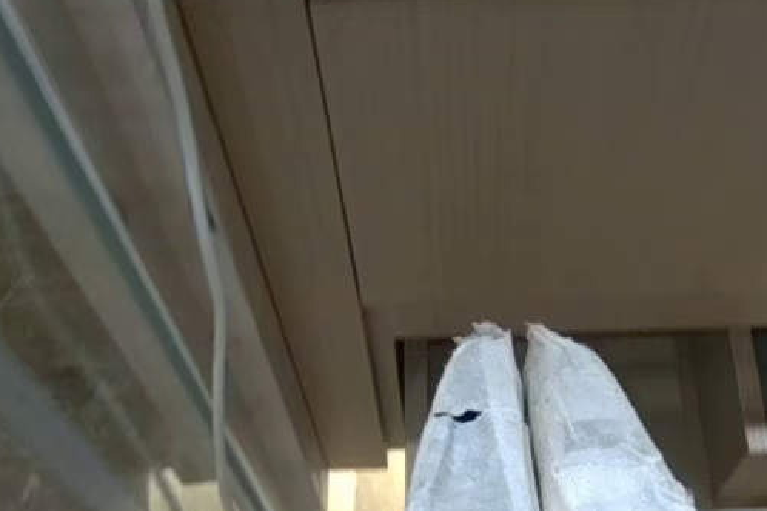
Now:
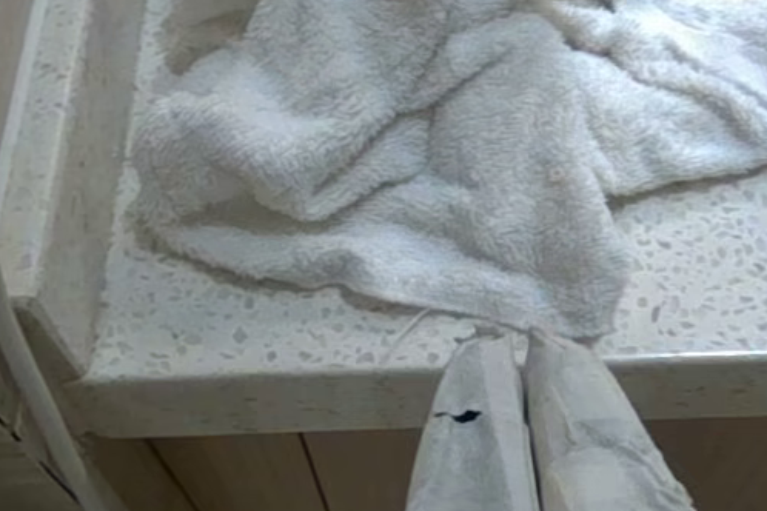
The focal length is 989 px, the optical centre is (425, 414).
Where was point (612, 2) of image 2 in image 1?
out of view
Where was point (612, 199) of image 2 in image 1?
out of view
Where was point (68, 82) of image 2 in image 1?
out of view
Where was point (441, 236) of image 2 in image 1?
out of view
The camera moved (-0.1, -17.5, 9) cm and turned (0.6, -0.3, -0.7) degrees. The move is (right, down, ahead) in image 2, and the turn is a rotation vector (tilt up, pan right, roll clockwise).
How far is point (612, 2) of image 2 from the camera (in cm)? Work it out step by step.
In image 1: out of view, so can't triangulate
Depth ≈ 30.2 cm
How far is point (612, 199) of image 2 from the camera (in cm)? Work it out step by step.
In image 1: out of view, so can't triangulate
Depth ≈ 29.0 cm
